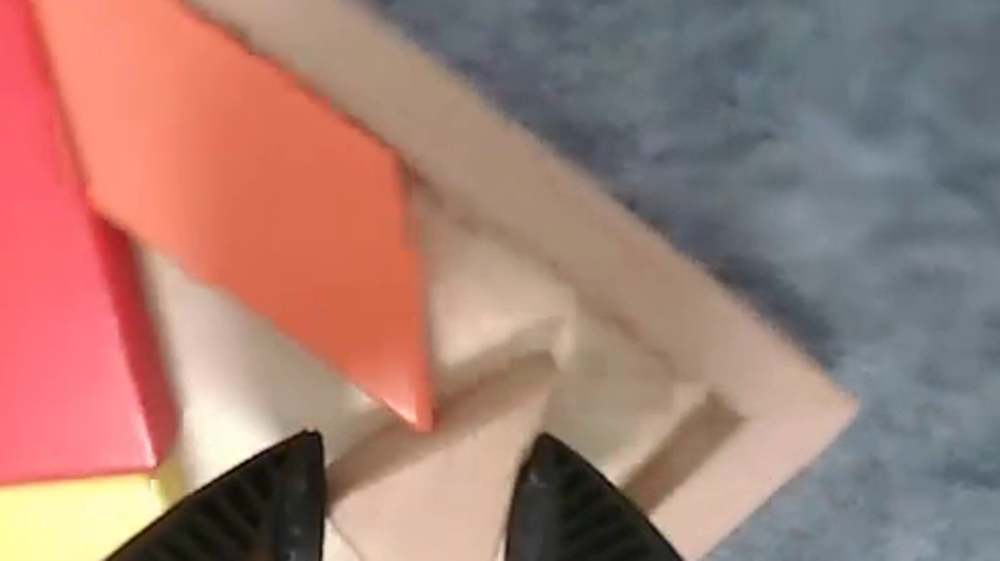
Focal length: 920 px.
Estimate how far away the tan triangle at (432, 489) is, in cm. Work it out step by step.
Actual span ≈ 2.4 cm
Opposite edges: (337, 458), (505, 514)
Span in the image = √((505 − 337)² + (514 − 458)²) = 177 px
Depth = focal length × actual span ÷ span in the image = 920 × 2.4 ÷ 177 = 12.5 cm
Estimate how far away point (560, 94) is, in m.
0.104
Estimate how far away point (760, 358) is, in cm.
10.8
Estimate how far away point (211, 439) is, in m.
0.130
